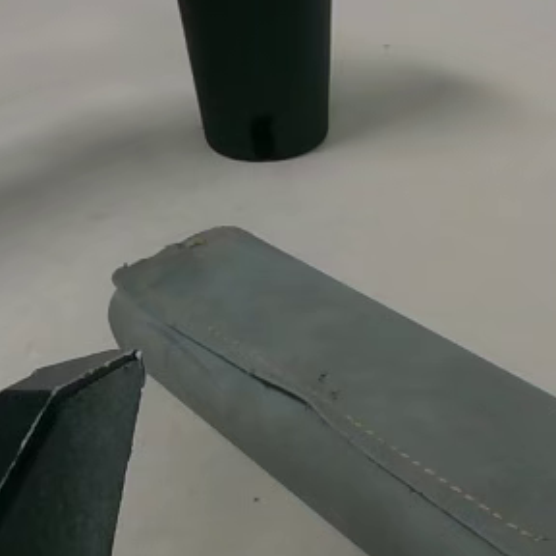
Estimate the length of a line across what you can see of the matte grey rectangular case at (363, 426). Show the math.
Physical size: about 5.2 cm
Endpoints: (305, 502), (435, 335)
Apparent size = sqrt((435 - 305)^2 + (502 - 335)^2) = 212 px
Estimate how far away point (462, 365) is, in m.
0.182
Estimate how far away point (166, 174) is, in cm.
33.5
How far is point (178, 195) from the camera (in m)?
0.319
